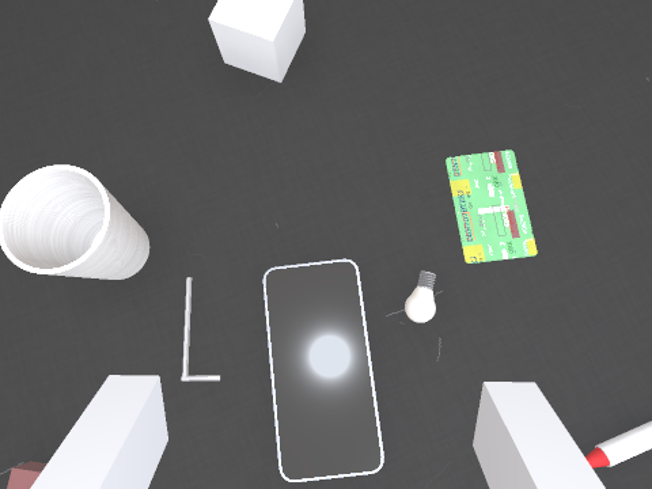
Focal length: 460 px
(1) Work out how far the hex key at pixel column 186, row 342 is from the camera's viewpoint. In centimeters, please.
Solution: ~33.2 centimeters
(2) Please tell me the depth of the block at pixel column 258, row 34 as seen from the camera. In centimeters, please.
Solution: ~33.4 centimeters
(3) Compute the depth of the cup at pixel column 69, row 226 in camera coordinates. In centimeters, please.
Solution: ~32.3 centimeters
(4) The phone at pixel column 321, row 372 is how far from the camera, in centimeters?
Solution: ~32.1 centimeters
